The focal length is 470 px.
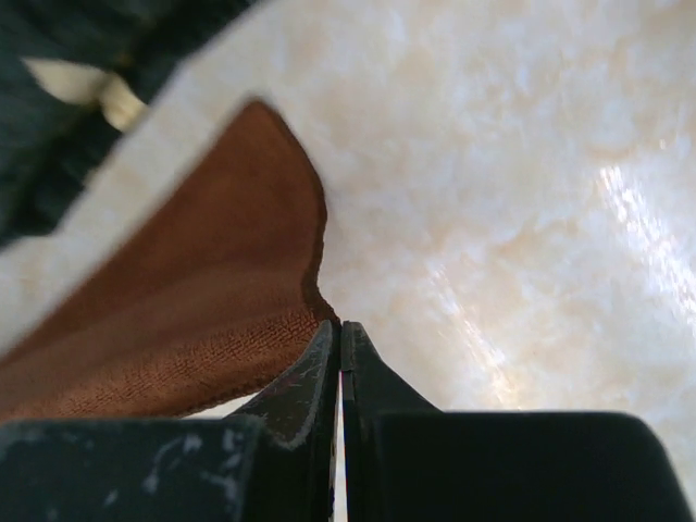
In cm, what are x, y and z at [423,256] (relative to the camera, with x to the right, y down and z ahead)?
(4.9, -0.3, 30.3)

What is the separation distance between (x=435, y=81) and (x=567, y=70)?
0.074 metres

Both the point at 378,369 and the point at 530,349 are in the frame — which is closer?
the point at 378,369

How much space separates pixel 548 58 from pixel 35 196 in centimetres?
40.0

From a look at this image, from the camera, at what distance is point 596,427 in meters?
0.033

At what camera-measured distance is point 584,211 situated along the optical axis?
26.5 cm

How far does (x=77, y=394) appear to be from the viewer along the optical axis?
21.0 cm

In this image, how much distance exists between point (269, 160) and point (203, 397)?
0.613 ft

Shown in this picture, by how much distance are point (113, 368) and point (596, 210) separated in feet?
0.861

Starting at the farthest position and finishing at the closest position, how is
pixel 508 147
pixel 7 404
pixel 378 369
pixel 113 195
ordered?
pixel 113 195 → pixel 508 147 → pixel 7 404 → pixel 378 369

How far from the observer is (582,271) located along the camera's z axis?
269 mm

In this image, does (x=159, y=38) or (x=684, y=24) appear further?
(x=159, y=38)

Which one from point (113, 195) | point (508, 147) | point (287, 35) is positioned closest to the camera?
point (508, 147)

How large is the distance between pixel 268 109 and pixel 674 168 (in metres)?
0.252

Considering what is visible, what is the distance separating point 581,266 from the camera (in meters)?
0.269

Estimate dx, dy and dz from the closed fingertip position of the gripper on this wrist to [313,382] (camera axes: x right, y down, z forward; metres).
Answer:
(-0.006, 0.002, -0.056)

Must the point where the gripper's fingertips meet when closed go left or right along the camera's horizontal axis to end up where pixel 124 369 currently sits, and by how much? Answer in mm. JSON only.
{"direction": "left", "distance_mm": 97}

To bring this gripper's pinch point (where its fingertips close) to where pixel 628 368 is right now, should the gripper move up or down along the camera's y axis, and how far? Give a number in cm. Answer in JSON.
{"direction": "down", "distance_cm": 4.0}

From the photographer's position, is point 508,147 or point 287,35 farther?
point 287,35

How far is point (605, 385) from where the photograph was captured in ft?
0.892

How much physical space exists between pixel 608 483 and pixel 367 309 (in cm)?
29.2

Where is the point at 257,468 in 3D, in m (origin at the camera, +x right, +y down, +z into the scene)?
(-0.007, 0.015, 0.035)

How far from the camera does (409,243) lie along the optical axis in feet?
1.000

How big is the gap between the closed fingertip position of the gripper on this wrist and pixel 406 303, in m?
0.167

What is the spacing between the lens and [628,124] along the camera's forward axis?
9.92 inches

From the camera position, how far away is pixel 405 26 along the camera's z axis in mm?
290

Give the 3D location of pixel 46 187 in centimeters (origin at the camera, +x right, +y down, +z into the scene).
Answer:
(-24.9, -6.0, 38.9)
